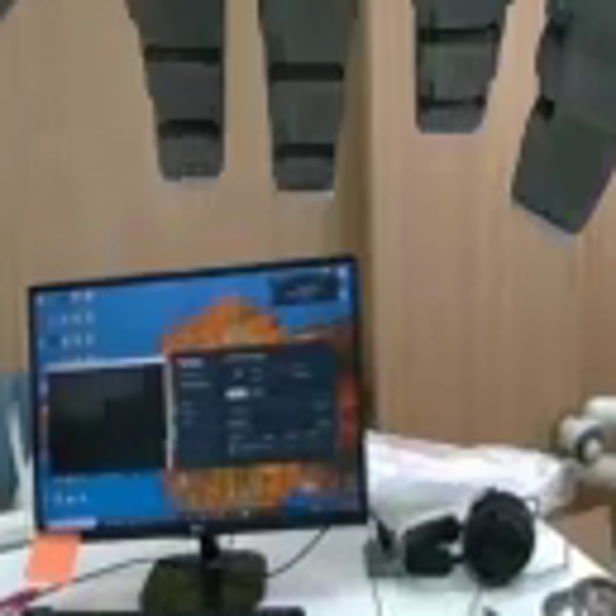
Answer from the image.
checking depth order, the spot at (379, 293) or the spot at (35, 413) nearer the camera?
A. the spot at (35, 413)
B. the spot at (379, 293)
A.
Compared with the spot at (93, 93), is the spot at (193, 379) closer to the camera?
A. Yes
B. No
A.
Quick one: depth of the spot at (183, 541)?
A. 2.29 m
B. 1.23 m
B.
what is distance of the spot at (16, 169) to the camera
A. 2.60 m
B. 18.65 m
C. 9.67 m
D. 5.01 m
A.
Need depth of the spot at (45, 59) from the camera.
A. 1.59 m
B. 4.28 m
C. 0.97 m
D. 2.61 m
D.
